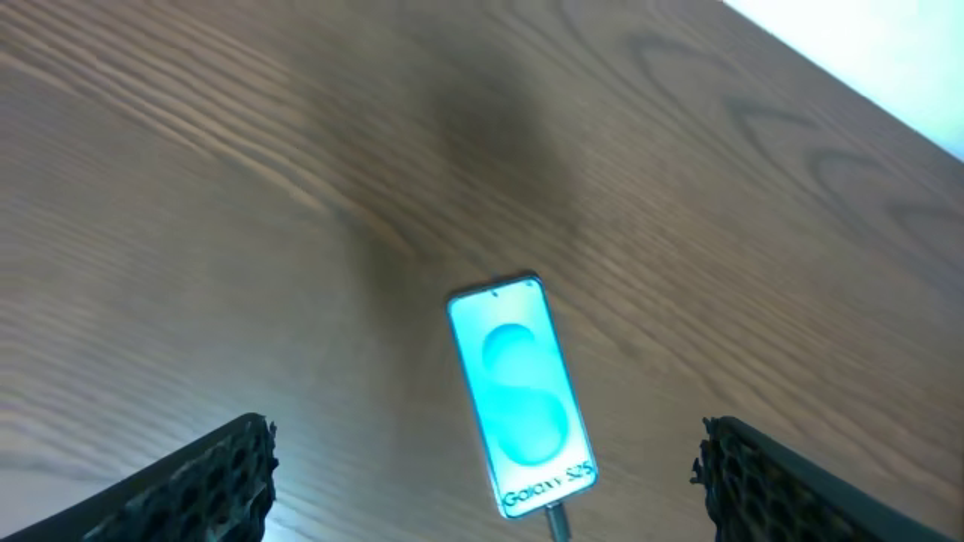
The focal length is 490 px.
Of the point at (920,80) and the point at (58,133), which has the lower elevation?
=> the point at (58,133)
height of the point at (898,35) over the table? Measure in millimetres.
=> 56mm
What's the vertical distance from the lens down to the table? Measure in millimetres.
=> 318mm
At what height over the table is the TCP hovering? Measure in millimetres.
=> 222mm
